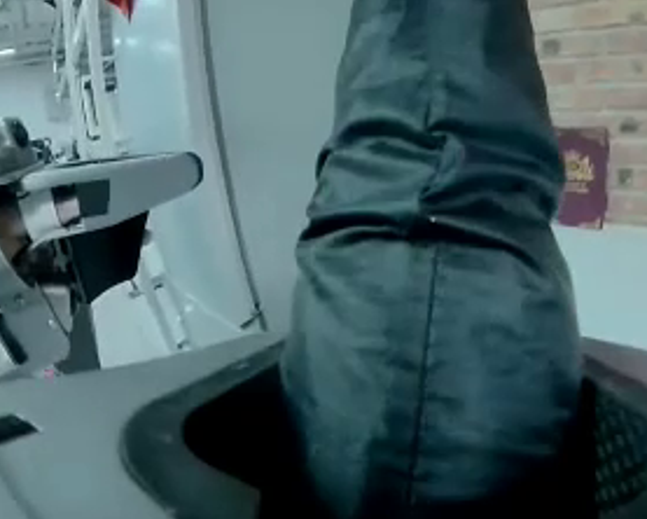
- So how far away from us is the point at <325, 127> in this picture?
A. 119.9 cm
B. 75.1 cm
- B.
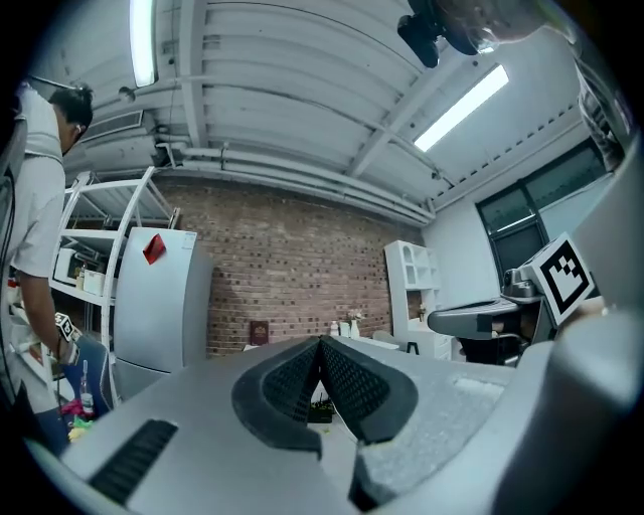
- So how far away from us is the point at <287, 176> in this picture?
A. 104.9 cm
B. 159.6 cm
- B.
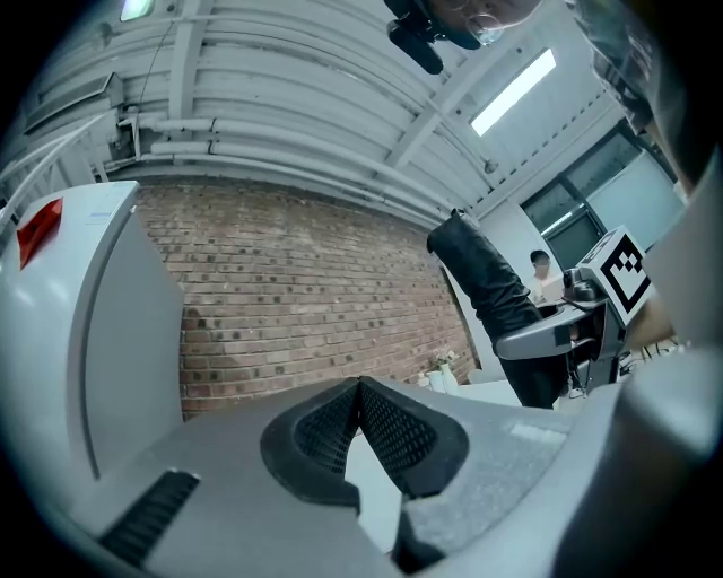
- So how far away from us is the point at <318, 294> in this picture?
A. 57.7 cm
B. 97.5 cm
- B.
